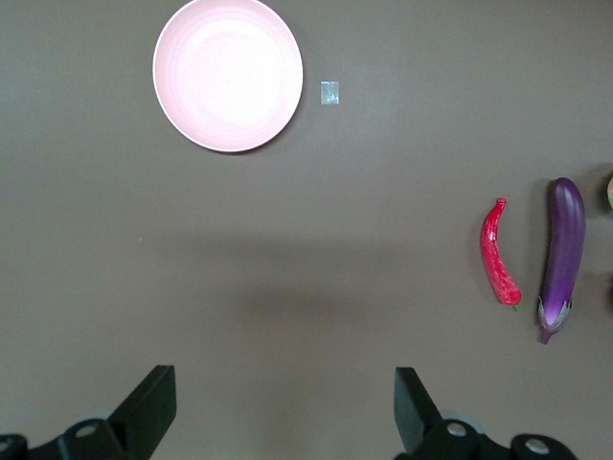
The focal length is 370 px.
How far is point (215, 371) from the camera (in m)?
0.590
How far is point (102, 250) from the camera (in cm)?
55.5
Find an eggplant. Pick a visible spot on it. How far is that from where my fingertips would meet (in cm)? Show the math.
Where the fingertips would meet: at (286, 374), depth ≈ 16.4 cm
Eggplant: at (567, 210), depth ≈ 50.6 cm
Ahead = object depth - fingertip depth = 50.6 - 16.4 = 34.2 cm
Right of the fingertips ≈ 36.5 cm
Down from the fingertips ≈ -9.5 cm
Straight-line distance = √(ahead² + right² + down²) = √(34.2² + 36.5² + (-9.5)²) = 50.9 cm
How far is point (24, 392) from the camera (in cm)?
60.2
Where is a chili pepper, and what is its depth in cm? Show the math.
Location: (508, 291)
Edges: (491, 210), (506, 304)
Size in the image = √((506 - 491)² + (304 - 210)²) = 95 px
True size ≈ 14.2 cm
Depth = focal length × true size / size in the image = 370 × 14.2 / 95 = 55.3 cm
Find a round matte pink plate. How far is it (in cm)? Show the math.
Location: (228, 62)
Edges: (153, 76), (302, 76)
Size in the image = 302 - 153 = 149 px
True size ≈ 19.4 cm
Depth = focal length × true size / size in the image = 370 × 19.4 / 149 = 48.2 cm
